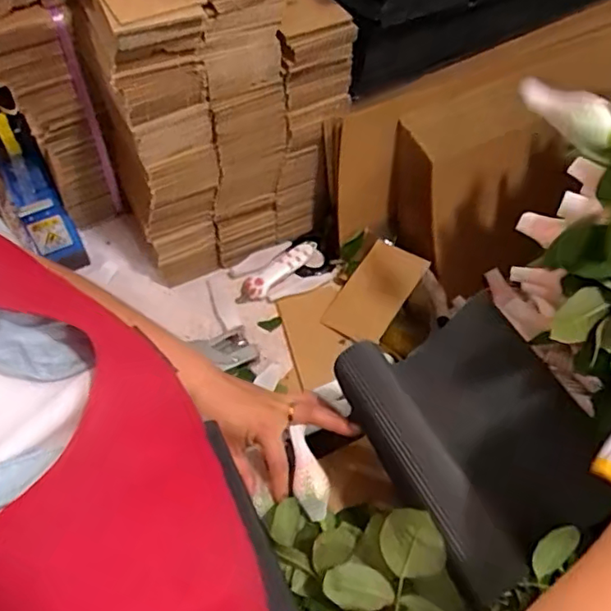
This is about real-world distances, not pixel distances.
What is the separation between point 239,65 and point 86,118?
0.217 meters

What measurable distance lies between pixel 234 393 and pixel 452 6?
19.11 inches

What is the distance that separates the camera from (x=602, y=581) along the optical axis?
262 mm

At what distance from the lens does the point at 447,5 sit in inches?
24.55

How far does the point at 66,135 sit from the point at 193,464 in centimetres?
51.6

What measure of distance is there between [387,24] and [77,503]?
0.567 meters

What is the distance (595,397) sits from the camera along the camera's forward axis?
0.473 metres

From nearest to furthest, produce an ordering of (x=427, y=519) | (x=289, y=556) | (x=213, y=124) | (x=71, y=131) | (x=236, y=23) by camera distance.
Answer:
(x=427, y=519) < (x=289, y=556) < (x=236, y=23) < (x=213, y=124) < (x=71, y=131)

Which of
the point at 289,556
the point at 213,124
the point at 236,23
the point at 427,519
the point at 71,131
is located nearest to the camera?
the point at 427,519

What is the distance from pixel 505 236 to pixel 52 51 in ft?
1.858

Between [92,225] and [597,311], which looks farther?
[92,225]

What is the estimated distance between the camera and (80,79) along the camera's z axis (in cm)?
62.3

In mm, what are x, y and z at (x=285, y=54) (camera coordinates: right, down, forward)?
(-20, -253, 568)

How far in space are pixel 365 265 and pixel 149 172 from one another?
30.0 cm

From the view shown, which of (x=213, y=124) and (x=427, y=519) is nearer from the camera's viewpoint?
(x=427, y=519)

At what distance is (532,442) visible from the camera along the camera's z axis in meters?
0.482

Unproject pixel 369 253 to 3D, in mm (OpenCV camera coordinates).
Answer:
(85, -70, 751)

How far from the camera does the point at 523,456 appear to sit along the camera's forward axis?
0.485m

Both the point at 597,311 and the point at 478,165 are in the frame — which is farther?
the point at 478,165

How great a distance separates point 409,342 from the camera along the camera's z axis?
2.261 ft

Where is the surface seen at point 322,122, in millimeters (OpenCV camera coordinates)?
(19, -209, 643)

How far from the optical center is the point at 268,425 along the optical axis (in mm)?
504

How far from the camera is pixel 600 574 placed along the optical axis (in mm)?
264
